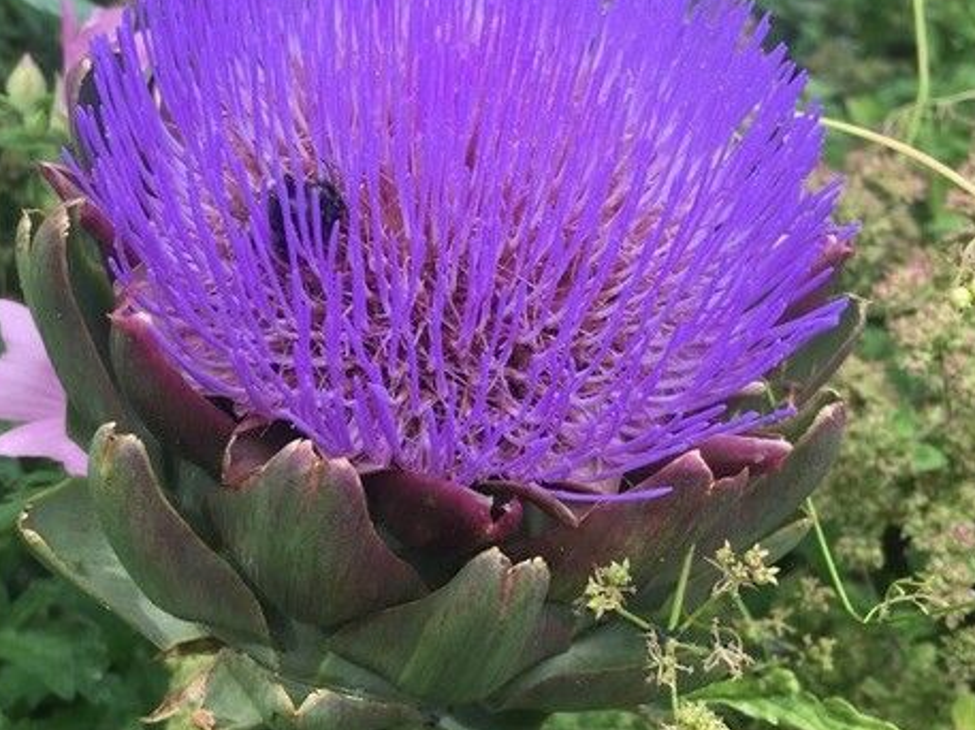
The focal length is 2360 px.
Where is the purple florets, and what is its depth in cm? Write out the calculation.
Position in the image: (457, 182)
Endpoints: (99, 80), (841, 304)
Span in the image = sqrt((841 - 99)^2 + (304 - 80)^2) = 775 px
Physical span: about 11.8 cm
Depth = focal length * physical span / span in the image = 2360 * 11.8 / 775 = 35.9 cm
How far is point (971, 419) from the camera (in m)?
0.427
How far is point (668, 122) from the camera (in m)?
0.374
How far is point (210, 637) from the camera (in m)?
0.359
